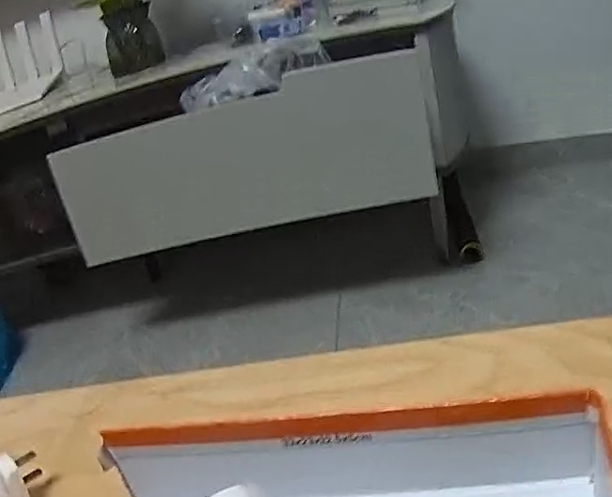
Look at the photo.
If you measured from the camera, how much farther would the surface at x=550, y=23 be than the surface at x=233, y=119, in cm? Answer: 32 cm
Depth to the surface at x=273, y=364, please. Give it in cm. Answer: 42 cm
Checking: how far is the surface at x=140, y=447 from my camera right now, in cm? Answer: 31 cm
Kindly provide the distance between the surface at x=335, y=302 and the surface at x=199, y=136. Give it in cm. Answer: 38 cm
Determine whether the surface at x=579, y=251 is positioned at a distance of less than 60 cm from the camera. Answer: No
